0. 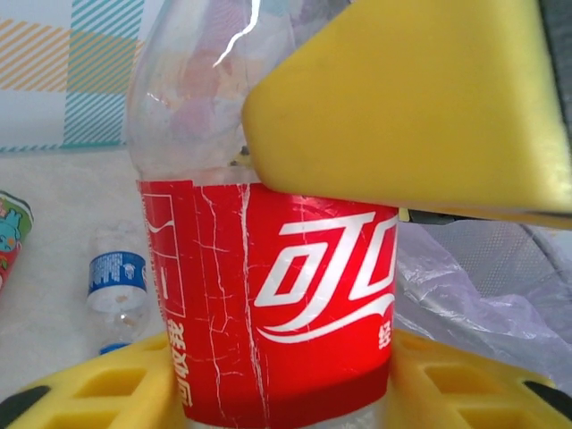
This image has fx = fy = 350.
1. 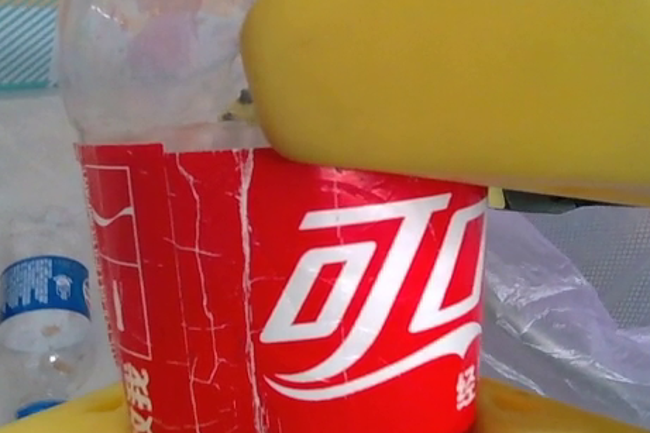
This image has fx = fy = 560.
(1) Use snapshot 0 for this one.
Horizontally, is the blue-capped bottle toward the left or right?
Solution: left
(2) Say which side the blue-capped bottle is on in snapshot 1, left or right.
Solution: left
